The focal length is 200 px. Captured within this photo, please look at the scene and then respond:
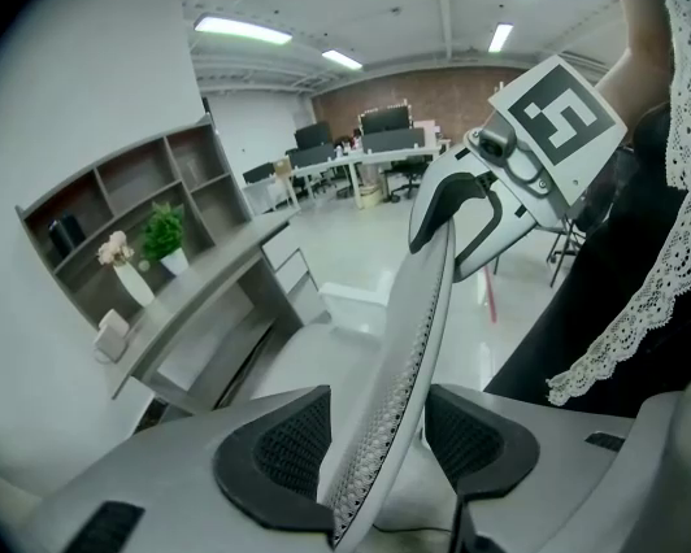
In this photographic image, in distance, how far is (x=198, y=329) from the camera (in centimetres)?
86.2

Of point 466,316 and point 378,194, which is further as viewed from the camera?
point 378,194

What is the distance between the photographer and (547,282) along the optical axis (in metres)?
0.962

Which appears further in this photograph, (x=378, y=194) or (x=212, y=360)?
(x=378, y=194)

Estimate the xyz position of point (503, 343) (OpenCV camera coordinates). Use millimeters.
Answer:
(816, 343, 792)

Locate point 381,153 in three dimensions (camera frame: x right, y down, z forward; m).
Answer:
(0.408, -1.541, 2.231)

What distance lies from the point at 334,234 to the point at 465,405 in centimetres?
241.0

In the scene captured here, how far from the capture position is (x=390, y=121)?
201.5 centimetres

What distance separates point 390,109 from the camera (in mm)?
1928

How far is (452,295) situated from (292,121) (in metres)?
5.355

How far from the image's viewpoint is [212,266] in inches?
26.26

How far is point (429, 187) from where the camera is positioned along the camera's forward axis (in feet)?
0.554

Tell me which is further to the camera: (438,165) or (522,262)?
(522,262)

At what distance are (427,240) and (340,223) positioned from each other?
2.508 meters

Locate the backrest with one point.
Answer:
(414,323)

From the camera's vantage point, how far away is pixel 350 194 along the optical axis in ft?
11.891

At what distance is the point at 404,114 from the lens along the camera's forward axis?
189.7cm

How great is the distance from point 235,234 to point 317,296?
56.1 centimetres
